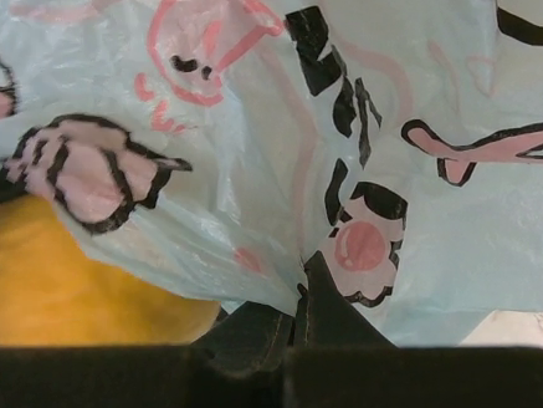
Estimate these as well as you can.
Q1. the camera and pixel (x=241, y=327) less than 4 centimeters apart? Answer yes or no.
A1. No.

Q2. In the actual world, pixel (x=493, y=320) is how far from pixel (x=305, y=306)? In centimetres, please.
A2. roughly 30.5 centimeters

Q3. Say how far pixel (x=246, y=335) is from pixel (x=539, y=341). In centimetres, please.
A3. ~33.3 centimeters

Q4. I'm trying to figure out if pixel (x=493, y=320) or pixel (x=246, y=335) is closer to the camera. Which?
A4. Looks like pixel (x=246, y=335).

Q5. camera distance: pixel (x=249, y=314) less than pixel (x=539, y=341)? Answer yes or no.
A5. Yes.

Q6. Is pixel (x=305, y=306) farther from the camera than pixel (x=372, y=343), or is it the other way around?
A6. Pixel (x=305, y=306) is further away.

